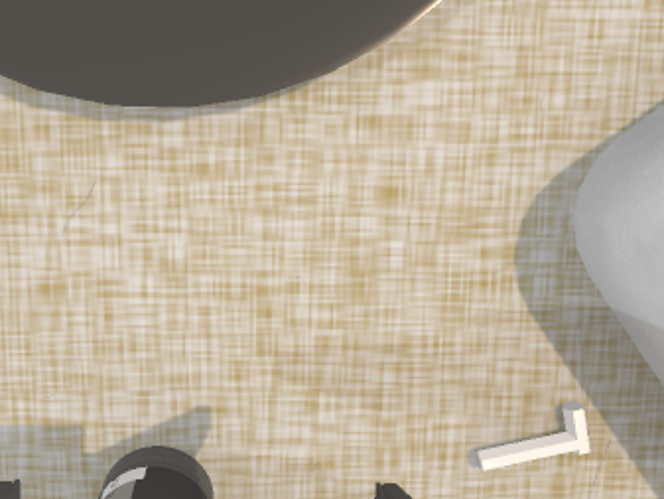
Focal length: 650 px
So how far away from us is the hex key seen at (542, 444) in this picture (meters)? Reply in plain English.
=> It's 0.254 m away.
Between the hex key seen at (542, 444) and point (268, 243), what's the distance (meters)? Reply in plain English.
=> Approximately 0.124 m.
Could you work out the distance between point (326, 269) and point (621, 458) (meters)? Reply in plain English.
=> Around 0.135 m, point to point.
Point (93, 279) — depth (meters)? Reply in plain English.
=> Estimated at 0.222 m.
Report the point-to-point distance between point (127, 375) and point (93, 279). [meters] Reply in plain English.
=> Around 0.038 m, point to point.
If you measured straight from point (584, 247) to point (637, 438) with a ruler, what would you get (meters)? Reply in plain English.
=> 0.079 m or so.
